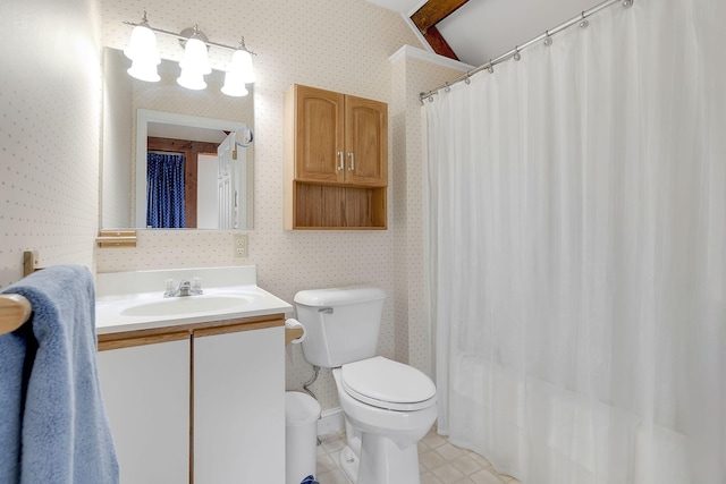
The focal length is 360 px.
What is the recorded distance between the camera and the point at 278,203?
1.97m

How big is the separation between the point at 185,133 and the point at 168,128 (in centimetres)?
7

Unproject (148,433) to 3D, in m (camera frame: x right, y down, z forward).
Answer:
(-0.69, 0.62, 1.16)

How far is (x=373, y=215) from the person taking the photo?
7.40 feet

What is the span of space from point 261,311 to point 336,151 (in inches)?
39.3

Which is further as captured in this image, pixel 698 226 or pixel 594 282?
pixel 594 282

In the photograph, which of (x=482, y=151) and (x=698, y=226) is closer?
(x=698, y=226)

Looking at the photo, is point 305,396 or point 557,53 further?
point 305,396

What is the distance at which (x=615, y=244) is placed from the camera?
130 cm

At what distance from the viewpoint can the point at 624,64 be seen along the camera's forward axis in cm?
127

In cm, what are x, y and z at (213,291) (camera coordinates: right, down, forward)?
(-71, 24, 171)

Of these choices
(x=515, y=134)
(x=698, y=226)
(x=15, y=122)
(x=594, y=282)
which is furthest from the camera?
(x=515, y=134)

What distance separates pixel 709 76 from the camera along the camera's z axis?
1064 millimetres

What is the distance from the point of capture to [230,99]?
184 cm

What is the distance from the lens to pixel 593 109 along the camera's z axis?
1.35 m

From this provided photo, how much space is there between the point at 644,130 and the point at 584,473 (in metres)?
1.30

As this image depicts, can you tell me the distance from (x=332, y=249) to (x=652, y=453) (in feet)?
5.31

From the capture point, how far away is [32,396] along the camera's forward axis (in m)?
0.38

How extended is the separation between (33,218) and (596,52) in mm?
1768

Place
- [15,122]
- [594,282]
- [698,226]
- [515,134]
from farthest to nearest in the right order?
[515,134], [594,282], [698,226], [15,122]

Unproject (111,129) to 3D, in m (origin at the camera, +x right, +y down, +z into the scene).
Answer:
(-1.13, -0.50, 1.62)

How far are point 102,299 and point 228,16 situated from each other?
1.49m

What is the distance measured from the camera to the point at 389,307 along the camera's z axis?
2.32 m
